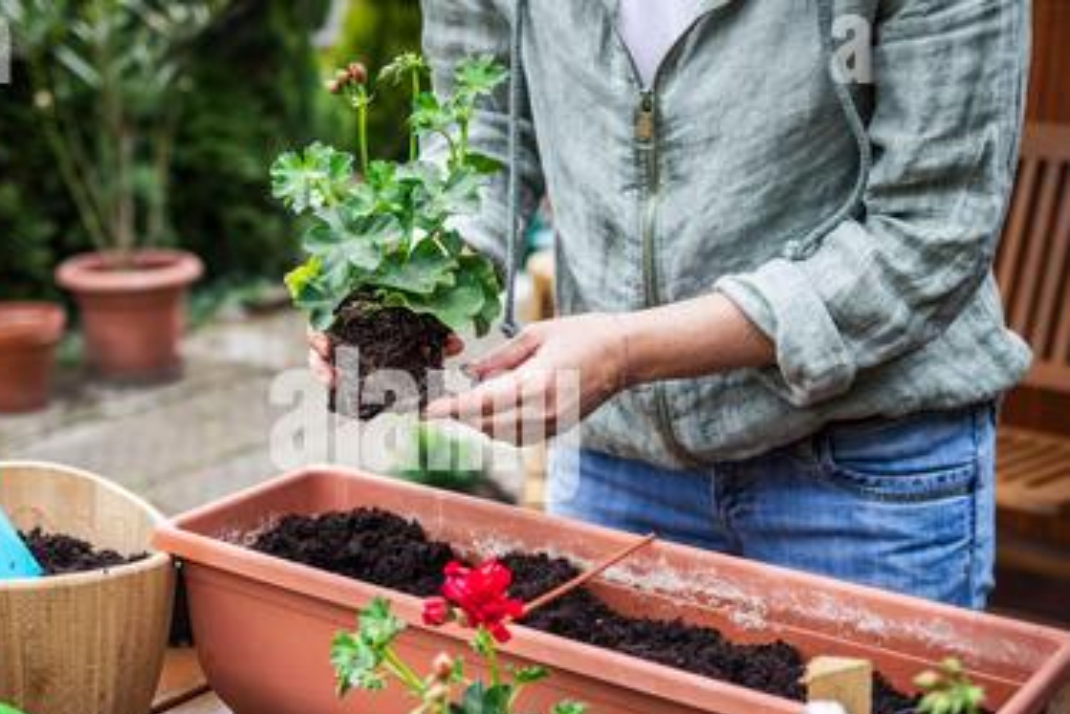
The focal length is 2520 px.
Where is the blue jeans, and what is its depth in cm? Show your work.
Location: (821, 503)
Edge pixels: (552, 491), (993, 508)
Apparent size = sqrt((993 - 552)^2 + (508 - 491)^2) = 441 px
True size ≈ 39.1 cm
Depth = focal length * true size / apparent size = 2520 * 39.1 / 441 = 223.4 cm
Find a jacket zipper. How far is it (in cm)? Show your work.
Location: (652, 250)
Edge pixels: (658, 70), (672, 454)
Apparent size = sqrt((672 - 658)^2 + (454 - 70)^2) = 384 px
True size ≈ 33.2 cm
Depth = focal length * true size / apparent size = 2520 * 33.2 / 384 = 217.9 cm
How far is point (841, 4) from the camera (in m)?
2.035
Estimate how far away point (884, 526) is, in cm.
221.7
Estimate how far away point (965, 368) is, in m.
2.175
